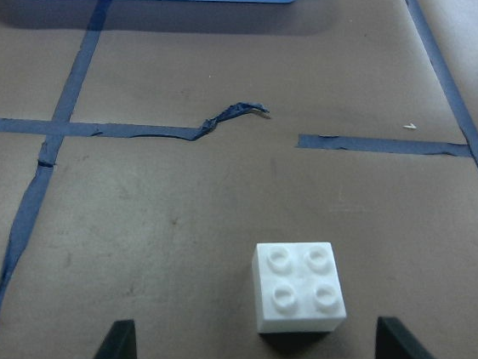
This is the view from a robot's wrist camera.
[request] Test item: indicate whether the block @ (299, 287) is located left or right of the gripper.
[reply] right
